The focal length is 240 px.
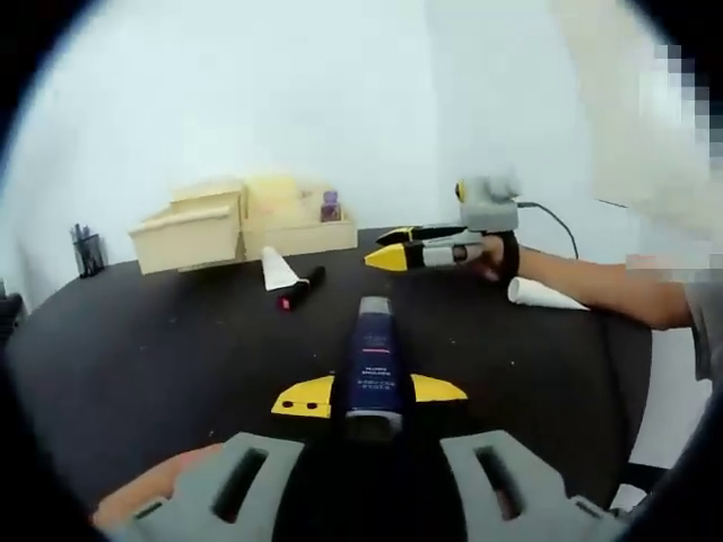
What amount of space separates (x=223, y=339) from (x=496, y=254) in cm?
29.0

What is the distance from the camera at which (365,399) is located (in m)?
0.09

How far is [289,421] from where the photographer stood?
6.8 centimetres

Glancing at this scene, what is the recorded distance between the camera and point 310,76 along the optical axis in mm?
471

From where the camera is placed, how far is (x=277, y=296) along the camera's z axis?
10.08 inches

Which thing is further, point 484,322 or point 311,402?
point 484,322

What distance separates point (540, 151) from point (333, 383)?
24.40 inches

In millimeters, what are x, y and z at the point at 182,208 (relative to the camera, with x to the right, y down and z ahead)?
(-304, -105, 302)

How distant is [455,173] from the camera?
2.199 ft

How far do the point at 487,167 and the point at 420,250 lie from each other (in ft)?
1.61

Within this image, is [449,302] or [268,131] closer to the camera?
[449,302]

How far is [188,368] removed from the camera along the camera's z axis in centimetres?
12.9

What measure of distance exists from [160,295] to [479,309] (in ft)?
1.31

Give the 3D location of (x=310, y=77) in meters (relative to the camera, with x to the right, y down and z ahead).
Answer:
(-0.148, -0.521, 0.473)

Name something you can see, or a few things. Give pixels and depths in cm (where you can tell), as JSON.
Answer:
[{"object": "black table", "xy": [136, 350]}, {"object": "dark blue cosmetic bottle", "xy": [374, 364]}, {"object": "white tube", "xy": [275, 269], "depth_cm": 30.4}]

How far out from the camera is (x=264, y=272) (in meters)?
0.30

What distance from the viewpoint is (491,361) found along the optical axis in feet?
0.48

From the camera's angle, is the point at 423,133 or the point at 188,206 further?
the point at 423,133
